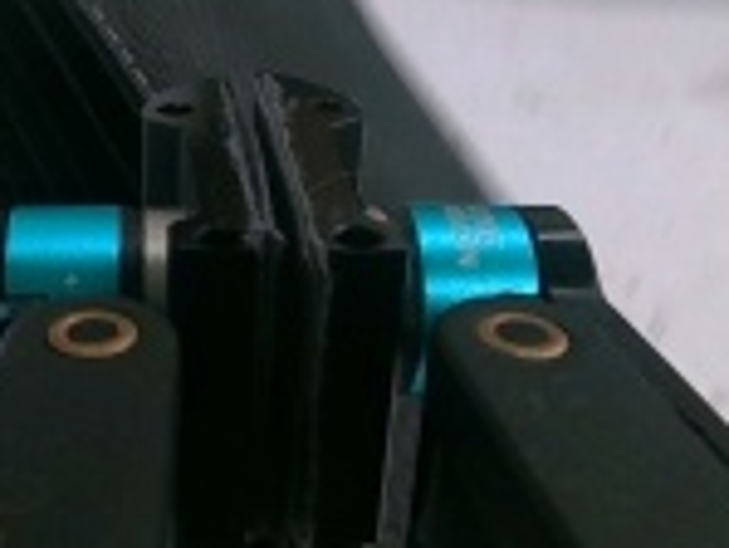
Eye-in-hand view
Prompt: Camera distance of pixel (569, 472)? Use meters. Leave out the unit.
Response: 0.066

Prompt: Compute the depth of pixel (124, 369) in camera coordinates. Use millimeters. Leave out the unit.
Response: 70

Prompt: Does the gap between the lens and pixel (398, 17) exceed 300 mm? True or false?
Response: False

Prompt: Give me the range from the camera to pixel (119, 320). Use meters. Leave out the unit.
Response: 0.075

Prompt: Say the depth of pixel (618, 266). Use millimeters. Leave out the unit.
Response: 227

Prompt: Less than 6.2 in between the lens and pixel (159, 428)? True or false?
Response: True

